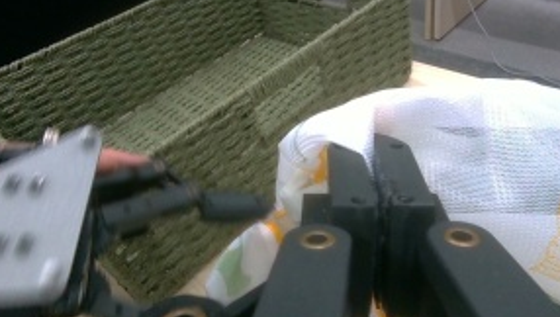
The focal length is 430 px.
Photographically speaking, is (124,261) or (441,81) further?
(441,81)

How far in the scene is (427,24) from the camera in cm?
168.3

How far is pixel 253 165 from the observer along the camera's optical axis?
0.362 metres

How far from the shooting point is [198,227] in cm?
34.3

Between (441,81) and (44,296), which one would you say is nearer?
(44,296)

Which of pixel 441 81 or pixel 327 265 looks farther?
pixel 441 81

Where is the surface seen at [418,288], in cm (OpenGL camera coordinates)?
(2.7, -2.5, -8.0)

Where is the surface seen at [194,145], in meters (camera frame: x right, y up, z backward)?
(-0.061, 0.010, -0.318)

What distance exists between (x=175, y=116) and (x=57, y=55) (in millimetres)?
138

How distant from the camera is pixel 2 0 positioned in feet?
2.467

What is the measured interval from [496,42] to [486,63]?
17.4cm

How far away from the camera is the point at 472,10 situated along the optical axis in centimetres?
178.6

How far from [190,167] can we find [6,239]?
0.175 m

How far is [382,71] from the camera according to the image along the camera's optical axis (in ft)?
1.466

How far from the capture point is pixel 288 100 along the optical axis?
1.296 ft

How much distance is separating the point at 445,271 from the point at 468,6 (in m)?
2.007

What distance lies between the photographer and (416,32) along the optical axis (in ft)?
5.893
